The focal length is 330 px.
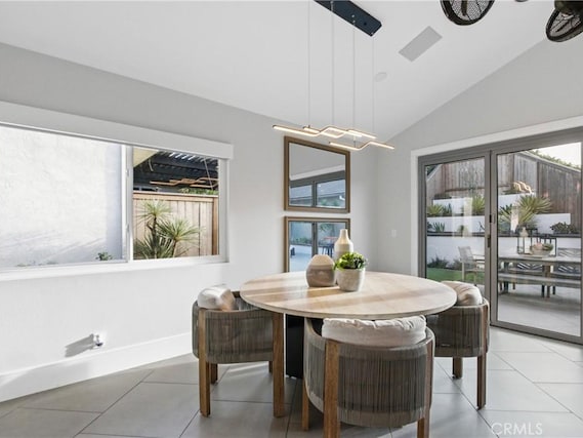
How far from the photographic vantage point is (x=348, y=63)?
321cm

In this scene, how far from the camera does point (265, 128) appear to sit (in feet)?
12.2

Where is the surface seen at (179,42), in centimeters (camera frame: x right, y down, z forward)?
(-86, -137, 261)

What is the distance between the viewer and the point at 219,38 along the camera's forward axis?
2.65m

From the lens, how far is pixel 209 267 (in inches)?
129

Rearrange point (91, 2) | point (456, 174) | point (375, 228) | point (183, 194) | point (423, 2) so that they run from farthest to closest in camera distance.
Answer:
point (375, 228)
point (456, 174)
point (183, 194)
point (423, 2)
point (91, 2)

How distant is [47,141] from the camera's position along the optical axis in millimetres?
2564

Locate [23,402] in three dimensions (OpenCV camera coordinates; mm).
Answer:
(-1775, 1216, 2264)

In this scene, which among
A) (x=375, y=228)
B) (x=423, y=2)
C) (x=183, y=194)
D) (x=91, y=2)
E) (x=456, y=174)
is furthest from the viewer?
(x=375, y=228)

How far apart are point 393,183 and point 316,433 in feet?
11.8

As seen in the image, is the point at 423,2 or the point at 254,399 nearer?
the point at 254,399

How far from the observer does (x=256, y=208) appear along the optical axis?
3621 millimetres

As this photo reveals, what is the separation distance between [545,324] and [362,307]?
2.90 meters

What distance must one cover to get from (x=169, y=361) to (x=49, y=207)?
157 centimetres

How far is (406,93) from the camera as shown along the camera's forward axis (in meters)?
3.79

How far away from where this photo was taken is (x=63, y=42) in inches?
94.3

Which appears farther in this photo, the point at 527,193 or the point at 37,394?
the point at 527,193

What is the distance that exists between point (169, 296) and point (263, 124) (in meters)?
2.03

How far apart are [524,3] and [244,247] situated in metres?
3.34

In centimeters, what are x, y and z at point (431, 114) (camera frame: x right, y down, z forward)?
(182, -136, 422)

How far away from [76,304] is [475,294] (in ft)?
9.40

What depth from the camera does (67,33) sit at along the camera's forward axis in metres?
2.35

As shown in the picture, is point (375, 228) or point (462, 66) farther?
point (375, 228)
